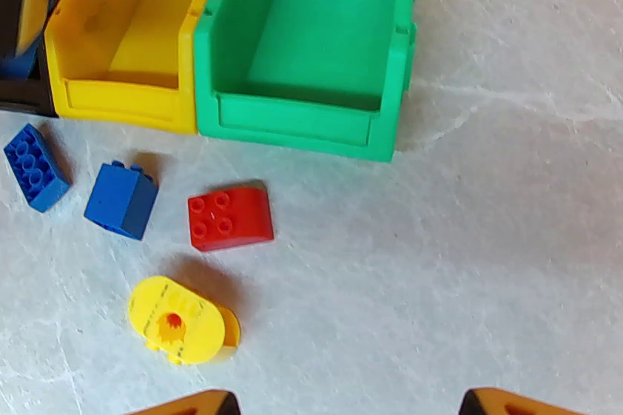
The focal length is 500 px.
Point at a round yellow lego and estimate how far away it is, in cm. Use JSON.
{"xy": [182, 325], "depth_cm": 25.3}
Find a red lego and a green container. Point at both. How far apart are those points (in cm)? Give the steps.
Red lego: at (229, 217), depth ~ 29.0 cm
Green container: at (304, 38), depth ~ 35.6 cm
Offset in the image plane ~ 12.8 cm
Depth offset = 35.6 - 29.0 = 6.6 cm
Distance = sqrt(offset in the image plane**2 + depth offset**2) = sqrt(12.8**2 + 6.6**2) = 14.4 cm
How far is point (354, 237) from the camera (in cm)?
29.7
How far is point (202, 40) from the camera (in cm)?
27.3
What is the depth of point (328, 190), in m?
0.311
